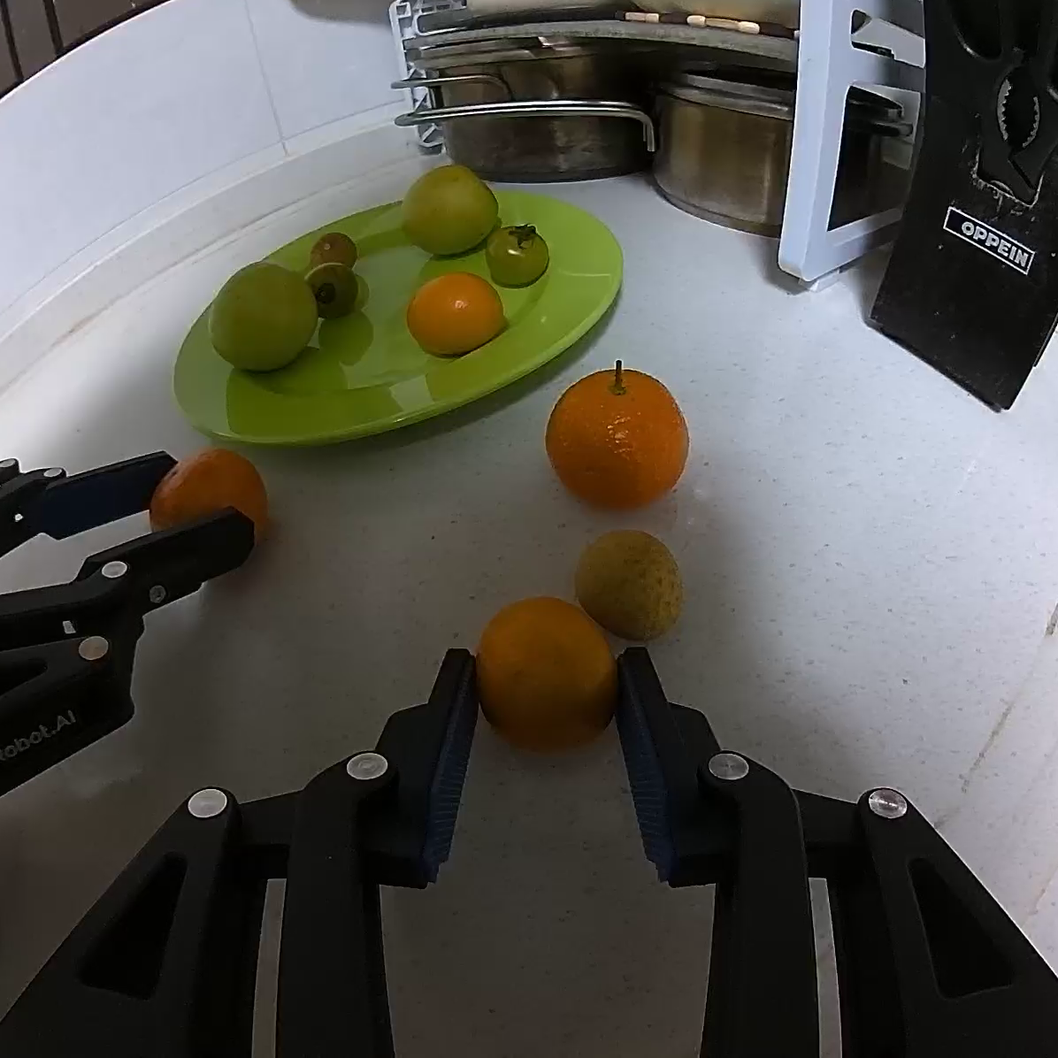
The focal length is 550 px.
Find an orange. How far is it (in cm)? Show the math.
Location: (545, 660)
Edge pixels: (538, 597), (553, 749)
Size in pixels = sqrt((553 - 538)^2 + (749 - 597)^2) = 153 px
Actual size: about 3.3 cm
Depth = focal length * actual size / size in pixels = 550 * 3.3 / 153 = 11.9 cm
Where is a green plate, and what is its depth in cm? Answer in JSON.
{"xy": [363, 377], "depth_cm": 20.7}
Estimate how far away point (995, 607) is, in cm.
12.8
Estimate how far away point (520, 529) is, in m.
0.16
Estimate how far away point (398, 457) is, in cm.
18.5
